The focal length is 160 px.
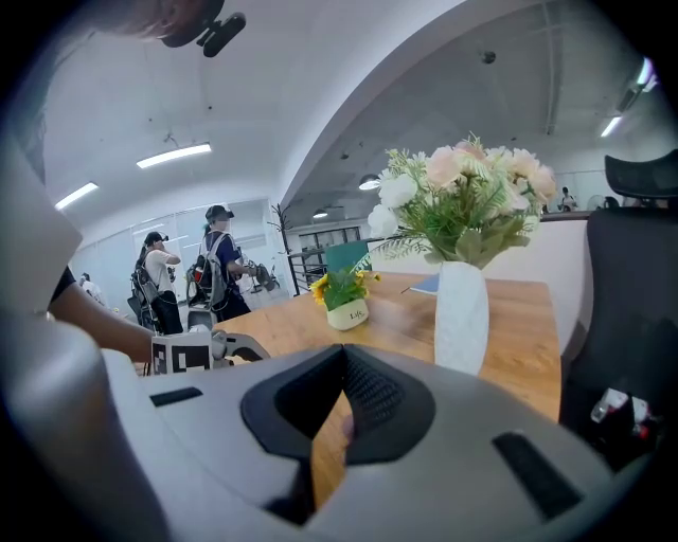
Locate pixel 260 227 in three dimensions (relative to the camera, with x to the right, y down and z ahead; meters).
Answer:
(-2.187, -1.051, 3.850)

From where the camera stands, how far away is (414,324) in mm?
393

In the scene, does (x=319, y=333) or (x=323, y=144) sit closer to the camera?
(x=319, y=333)

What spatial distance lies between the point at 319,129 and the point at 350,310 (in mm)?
1796

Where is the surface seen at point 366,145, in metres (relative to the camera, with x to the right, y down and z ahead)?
(0.510, -2.771, 3.110)

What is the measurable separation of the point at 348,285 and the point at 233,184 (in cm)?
374.9

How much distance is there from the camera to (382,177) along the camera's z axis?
197 mm

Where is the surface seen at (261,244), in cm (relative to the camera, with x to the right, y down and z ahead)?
(-227.1, -63.8, 409.9)

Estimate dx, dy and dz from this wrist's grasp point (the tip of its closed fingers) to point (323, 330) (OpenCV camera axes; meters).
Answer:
(-0.053, 0.140, 0.355)

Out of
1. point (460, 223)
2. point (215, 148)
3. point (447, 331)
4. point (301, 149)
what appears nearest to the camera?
point (460, 223)

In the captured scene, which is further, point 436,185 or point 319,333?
point 319,333

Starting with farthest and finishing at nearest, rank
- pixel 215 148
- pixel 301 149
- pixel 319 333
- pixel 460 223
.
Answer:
pixel 215 148
pixel 301 149
pixel 319 333
pixel 460 223

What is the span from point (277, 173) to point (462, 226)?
12.712ft

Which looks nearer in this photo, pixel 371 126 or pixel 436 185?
pixel 436 185

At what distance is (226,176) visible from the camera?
8.686 feet

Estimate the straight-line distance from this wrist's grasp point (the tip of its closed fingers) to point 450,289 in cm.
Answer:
15.1

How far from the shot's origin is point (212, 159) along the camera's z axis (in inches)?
93.91

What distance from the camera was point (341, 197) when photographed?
5.286 meters

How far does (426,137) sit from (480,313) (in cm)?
448.0

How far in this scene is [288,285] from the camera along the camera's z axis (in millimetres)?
3546

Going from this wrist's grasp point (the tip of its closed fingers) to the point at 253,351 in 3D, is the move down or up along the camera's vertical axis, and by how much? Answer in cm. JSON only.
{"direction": "down", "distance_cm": 9.3}

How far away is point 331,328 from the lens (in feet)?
1.534

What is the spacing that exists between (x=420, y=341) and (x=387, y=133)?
394.6 centimetres

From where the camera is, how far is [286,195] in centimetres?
286.2

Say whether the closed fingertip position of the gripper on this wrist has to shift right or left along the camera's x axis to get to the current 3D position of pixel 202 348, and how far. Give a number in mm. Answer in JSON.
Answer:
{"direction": "left", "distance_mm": 173}

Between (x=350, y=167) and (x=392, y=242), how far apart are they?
4.709 meters

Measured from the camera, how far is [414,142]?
307.2 cm
